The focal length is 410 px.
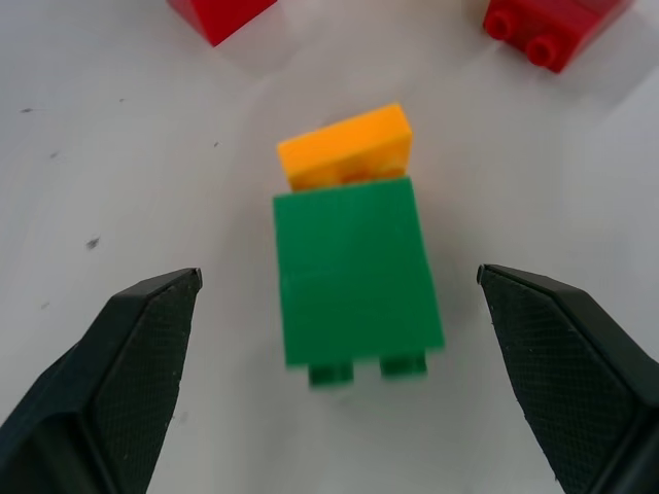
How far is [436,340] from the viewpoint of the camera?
8.7 centimetres

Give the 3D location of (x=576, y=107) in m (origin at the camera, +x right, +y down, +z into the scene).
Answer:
(0.082, -0.045, 0.130)

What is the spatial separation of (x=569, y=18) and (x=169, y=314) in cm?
14.2

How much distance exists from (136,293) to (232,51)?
113 mm

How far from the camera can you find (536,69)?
5.33 inches

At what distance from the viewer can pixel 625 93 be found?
0.13 m

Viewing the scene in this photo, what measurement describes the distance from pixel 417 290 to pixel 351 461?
4.5 centimetres

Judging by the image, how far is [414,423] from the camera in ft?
0.31

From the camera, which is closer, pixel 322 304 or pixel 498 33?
pixel 322 304

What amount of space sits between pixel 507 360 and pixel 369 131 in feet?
0.21

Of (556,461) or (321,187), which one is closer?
(556,461)

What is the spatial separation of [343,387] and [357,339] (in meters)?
0.02

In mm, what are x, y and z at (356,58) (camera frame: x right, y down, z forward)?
(12, -67, 145)

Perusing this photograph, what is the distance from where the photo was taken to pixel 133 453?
0.07 meters

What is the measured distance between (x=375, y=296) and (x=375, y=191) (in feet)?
0.09

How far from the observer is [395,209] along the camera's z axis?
99 mm

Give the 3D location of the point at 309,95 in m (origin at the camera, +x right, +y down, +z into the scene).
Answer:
(-0.005, -0.053, 0.143)

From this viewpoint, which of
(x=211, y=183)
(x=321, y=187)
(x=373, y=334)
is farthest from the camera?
(x=211, y=183)

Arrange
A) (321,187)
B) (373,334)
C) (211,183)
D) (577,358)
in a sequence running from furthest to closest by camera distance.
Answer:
(211,183) > (321,187) > (373,334) > (577,358)

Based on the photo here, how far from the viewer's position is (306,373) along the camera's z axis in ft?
0.34

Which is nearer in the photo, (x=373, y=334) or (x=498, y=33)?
(x=373, y=334)

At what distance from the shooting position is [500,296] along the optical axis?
0.09m

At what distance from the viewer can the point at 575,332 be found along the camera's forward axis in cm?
6.7
